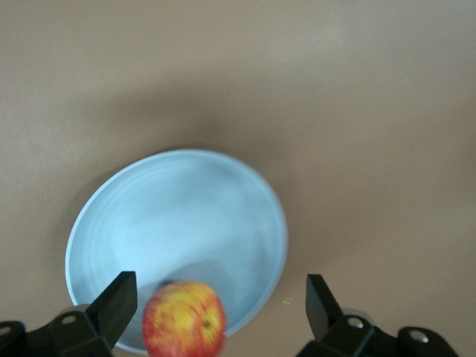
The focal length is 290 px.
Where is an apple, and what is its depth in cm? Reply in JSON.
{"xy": [184, 321], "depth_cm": 24.1}
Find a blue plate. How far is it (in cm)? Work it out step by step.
Position in the image: (178, 216)
Opposite edges: (64, 273), (285, 224)
Apparent span = √((285 − 64)² + (273 − 224)²) = 226 px
Actual span ≈ 20.0 cm
Depth = focal length × actual span ÷ apparent span = 290 × 20.0 ÷ 226 = 25.7 cm
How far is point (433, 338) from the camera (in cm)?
9.4
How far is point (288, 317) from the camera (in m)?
0.351
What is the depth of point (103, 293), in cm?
12.6
